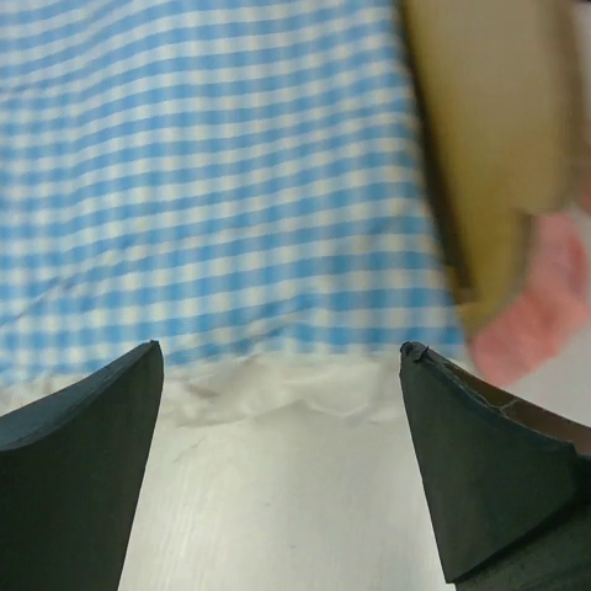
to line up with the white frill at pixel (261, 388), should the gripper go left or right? left
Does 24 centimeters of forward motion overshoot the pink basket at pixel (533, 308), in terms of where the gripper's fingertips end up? yes
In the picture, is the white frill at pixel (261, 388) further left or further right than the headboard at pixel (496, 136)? left
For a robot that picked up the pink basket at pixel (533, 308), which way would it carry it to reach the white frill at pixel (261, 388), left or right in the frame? left
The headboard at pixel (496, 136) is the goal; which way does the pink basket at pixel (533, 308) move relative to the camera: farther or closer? closer
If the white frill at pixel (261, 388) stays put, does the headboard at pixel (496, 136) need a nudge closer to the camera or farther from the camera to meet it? farther
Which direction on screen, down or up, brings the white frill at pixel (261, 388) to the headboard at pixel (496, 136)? up
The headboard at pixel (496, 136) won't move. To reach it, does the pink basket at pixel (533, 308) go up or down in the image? up
